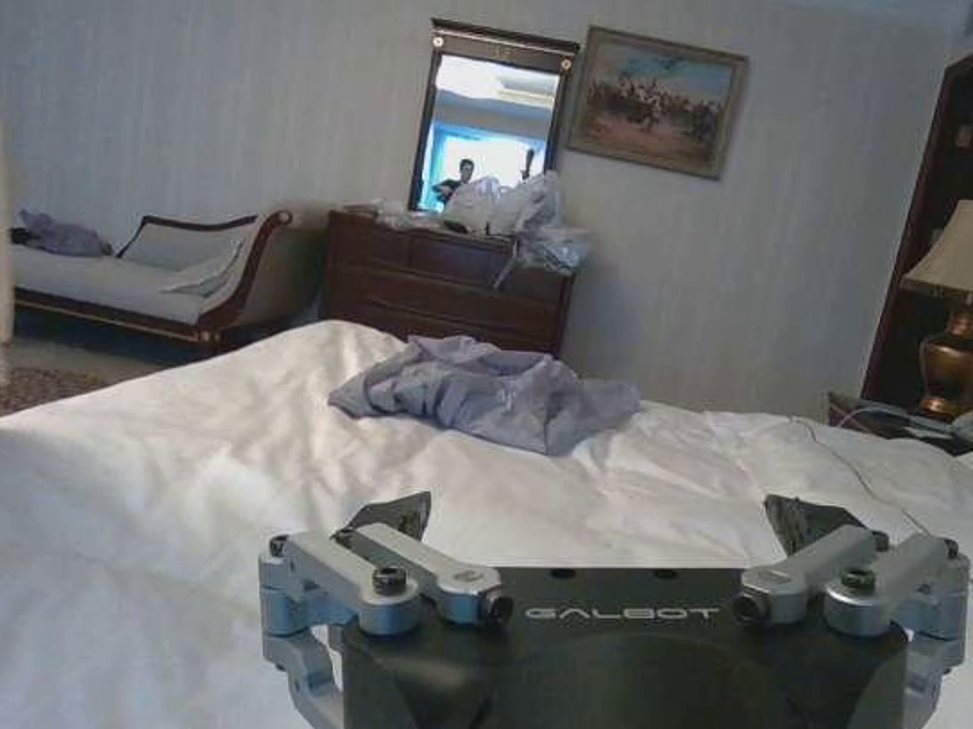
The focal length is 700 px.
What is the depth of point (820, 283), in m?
3.603
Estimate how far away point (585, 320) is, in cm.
371.2
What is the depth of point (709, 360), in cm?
370.0
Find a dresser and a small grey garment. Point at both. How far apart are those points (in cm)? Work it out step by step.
Dresser: at (406, 283), depth ≈ 322.7 cm
Small grey garment: at (514, 399), depth ≈ 123.7 cm
Gap in the image plane ≈ 74.3 cm
Depth gap = 322.7 − 123.7 = 199.0 cm
Distance = √(gap in the image plane² + depth gap²) = √(74.3² + 199.0²) = 212.4 cm
